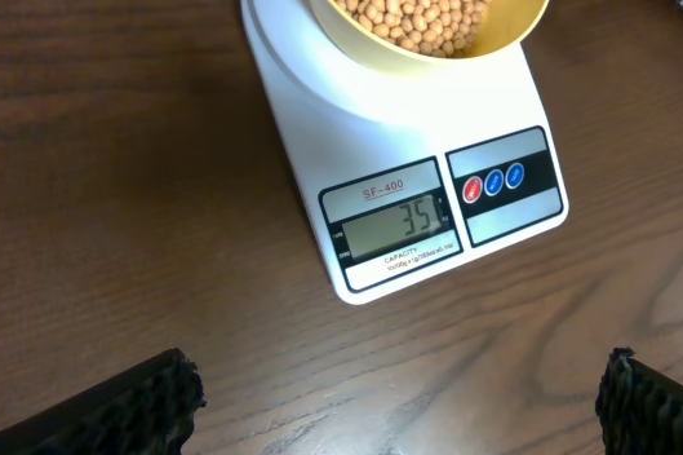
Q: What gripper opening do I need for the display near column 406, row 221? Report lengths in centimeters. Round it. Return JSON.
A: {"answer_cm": 2}
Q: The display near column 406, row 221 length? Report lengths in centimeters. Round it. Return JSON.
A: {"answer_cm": 5}
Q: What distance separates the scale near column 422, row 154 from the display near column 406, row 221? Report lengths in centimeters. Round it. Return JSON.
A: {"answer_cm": 4}
